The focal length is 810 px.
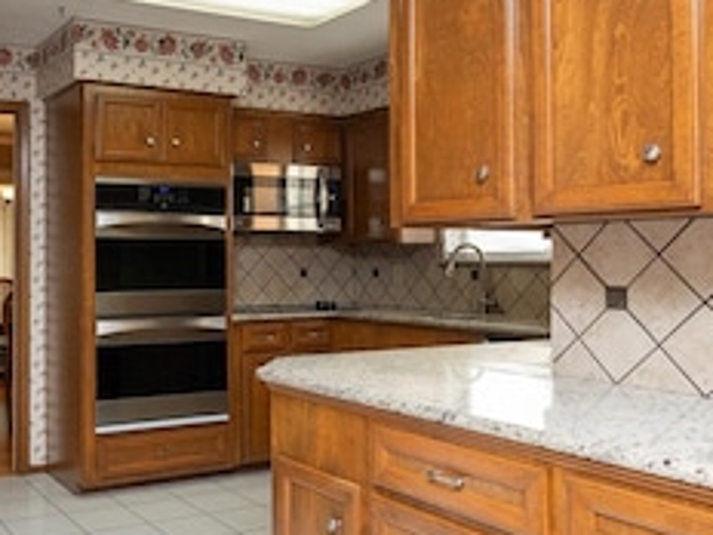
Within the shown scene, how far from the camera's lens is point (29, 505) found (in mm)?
3753

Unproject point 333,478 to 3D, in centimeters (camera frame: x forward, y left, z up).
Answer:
(206, 8, -52)

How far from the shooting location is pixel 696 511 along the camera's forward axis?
1376 millimetres

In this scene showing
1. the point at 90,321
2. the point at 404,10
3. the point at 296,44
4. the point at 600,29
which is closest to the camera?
the point at 600,29

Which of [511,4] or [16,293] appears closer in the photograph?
[511,4]

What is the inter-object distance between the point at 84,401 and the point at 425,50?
102 inches

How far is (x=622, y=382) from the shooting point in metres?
2.17

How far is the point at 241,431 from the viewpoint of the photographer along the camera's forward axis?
447cm

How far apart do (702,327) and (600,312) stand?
0.87 feet

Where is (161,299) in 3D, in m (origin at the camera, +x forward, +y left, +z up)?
(4.11, 1.03, -0.17)

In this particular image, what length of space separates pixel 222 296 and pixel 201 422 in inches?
27.0

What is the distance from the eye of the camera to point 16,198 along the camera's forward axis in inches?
169

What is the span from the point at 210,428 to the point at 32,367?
1.06 metres

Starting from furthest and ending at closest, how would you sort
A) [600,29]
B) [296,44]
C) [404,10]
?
[296,44] > [404,10] > [600,29]

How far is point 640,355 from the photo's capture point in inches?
84.0

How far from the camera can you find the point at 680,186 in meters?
1.72

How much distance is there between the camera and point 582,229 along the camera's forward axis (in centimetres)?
229

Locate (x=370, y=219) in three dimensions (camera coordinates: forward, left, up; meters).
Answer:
(5.02, -0.03, 0.29)

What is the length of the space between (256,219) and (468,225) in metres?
2.68

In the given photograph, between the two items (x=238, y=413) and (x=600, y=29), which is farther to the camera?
(x=238, y=413)

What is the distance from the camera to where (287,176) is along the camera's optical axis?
4887 mm

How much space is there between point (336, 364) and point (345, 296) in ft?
10.1

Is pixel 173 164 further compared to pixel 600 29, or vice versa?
pixel 173 164
